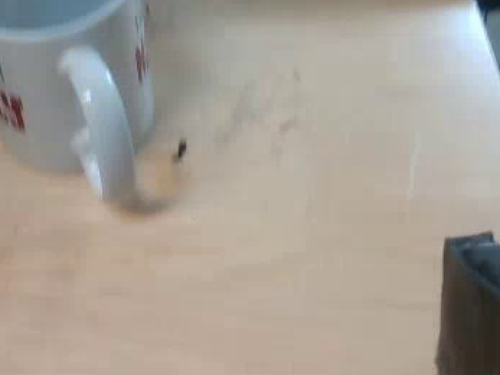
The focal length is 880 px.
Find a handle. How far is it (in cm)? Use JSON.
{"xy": [103, 144], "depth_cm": 35.8}
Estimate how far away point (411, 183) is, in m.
0.405
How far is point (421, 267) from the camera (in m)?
0.374
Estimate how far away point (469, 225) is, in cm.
38.7
